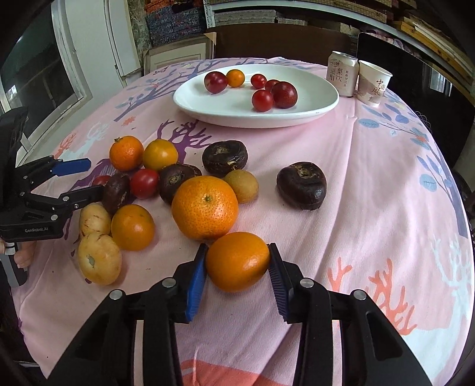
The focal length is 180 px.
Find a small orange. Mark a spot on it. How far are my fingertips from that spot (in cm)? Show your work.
Where the fingertips would meet: pixel (240, 252), depth ≈ 12.9 cm
Small orange: pixel (237, 261), depth ≈ 9.5 cm
Forward = object depth - fingertip depth = 9.5 - 12.9 = -3.4 cm
Right of the fingertips ≈ -0.2 cm
Down from the fingertips ≈ -0.5 cm
Total distance = √(forward² + right² + down²) = √((-3.4)² + (-0.2)² + (-0.5)²) = 3.4 cm
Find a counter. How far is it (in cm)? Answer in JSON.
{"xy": [370, 193], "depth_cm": 14.2}
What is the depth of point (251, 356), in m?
0.085
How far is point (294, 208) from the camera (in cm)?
14.5
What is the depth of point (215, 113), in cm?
17.4
